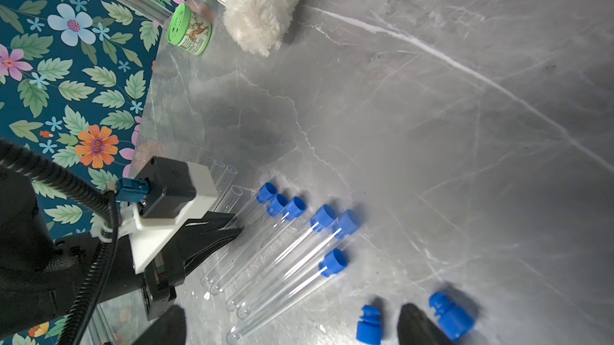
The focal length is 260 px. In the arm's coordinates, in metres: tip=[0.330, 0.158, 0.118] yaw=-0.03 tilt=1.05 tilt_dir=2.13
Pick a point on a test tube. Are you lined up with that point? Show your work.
Test tube: pixel (319, 271)
Going straight down, the gripper lands at: (400, 300)
Error right in the image ≈ -0.055 m
Error up in the image ≈ 0.016 m
Image right, in the arm's axes = (cos(yaw), sin(yaw)) = (cos(-0.03), sin(-0.03)) = (1.000, -0.030)
Image up, in the arm's axes = (-sin(yaw), cos(yaw)) = (0.030, 1.000)
Move = error right · image right + error up · image up = -0.055 · (1.000, -0.030) + 0.016 · (0.030, 1.000) = (-0.055, 0.018) m
New position = tip + move = (0.330, 0.158) + (-0.055, 0.018) = (0.275, 0.176) m
Distance to move = √((-0.055)² + 0.018²) = 0.058 m
Lined up (within 0.02 m)? 0.058 ≥ 0.02, so no
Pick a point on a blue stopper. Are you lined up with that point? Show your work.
Blue stopper: pixel (455, 322)
Going straight down, the gripper lands at: (400, 300)
Error right in the image ≈ 0.031 m
Error up in the image ≈ -0.008 m
Image right, in the arm's axes = (cos(yaw), sin(yaw)) = (cos(-0.03), sin(-0.03)) = (1.000, -0.030)
Image up, in the arm's axes = (-sin(yaw), cos(yaw)) = (0.030, 1.000)
Move = error right · image right + error up · image up = 0.031 · (1.000, -0.030) + (-0.008) · (0.030, 1.000) = (0.031, -0.009) m
New position = tip + move = (0.330, 0.158) + (0.031, -0.009) = (0.361, 0.149) m
Distance to move = √(0.031² + (-0.009)²) = 0.032 m
Lined up (within 0.02 m)? 0.032 ≥ 0.02, so no
